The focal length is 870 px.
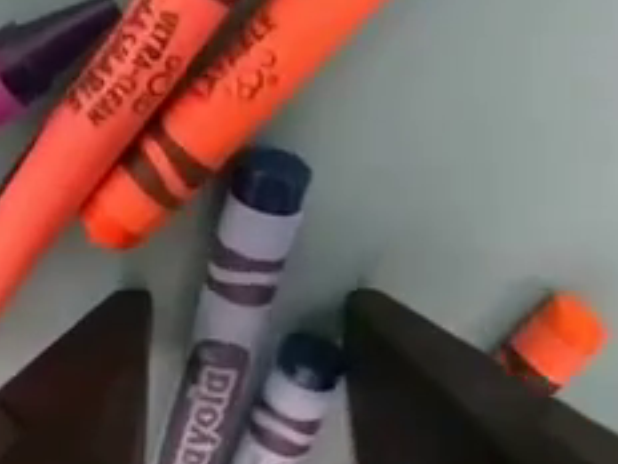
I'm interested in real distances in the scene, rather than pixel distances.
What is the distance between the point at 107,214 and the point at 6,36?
22 millimetres

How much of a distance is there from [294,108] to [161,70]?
18 mm

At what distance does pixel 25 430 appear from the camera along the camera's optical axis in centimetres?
6.5

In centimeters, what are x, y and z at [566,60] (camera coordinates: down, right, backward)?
(-2.0, 2.9, -10.3)

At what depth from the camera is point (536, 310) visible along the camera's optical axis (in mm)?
120

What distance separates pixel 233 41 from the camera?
0.289ft

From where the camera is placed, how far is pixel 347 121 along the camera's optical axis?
0.328 feet

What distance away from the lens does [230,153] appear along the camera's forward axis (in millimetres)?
92

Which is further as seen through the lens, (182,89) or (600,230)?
(600,230)

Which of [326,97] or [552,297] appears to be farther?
[552,297]

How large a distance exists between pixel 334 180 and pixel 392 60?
0.015 meters

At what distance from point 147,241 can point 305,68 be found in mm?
29

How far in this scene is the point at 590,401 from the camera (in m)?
0.131

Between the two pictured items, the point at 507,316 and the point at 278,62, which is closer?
the point at 278,62

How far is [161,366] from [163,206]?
28mm

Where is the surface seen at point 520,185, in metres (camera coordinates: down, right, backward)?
(-0.006, 0.025, -0.110)

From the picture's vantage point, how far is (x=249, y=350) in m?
0.106

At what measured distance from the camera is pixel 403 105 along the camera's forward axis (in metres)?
0.101

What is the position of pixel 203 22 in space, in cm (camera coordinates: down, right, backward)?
(-2.1, -1.0, -8.4)

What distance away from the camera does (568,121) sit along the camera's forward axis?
0.107m
